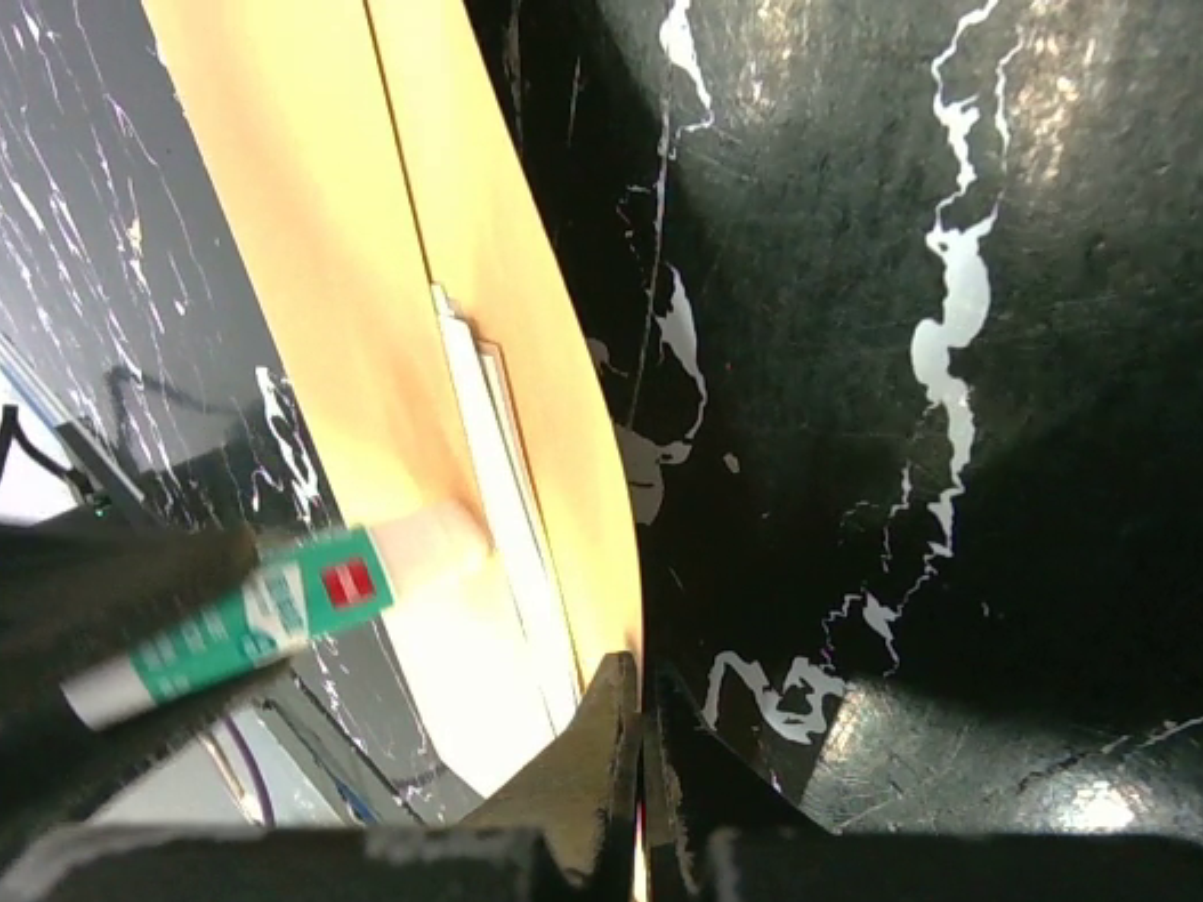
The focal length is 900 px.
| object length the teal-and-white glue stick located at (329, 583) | 82mm |
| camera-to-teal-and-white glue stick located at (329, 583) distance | 173mm |
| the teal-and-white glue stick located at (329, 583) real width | 17mm |
